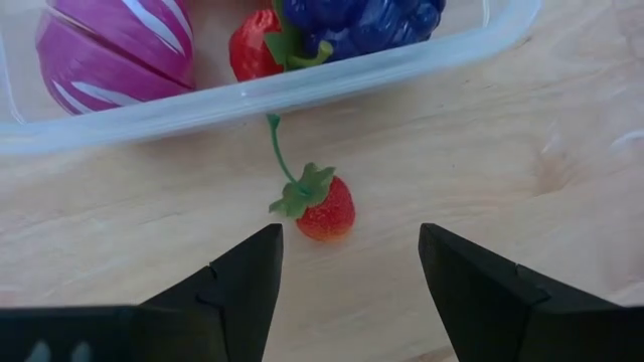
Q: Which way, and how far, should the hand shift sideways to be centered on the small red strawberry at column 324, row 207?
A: Probably 1.0 cm left.
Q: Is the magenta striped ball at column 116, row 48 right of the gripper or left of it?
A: Going by the photo, left.
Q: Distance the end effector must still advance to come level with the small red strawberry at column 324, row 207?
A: It's 1.6 cm.
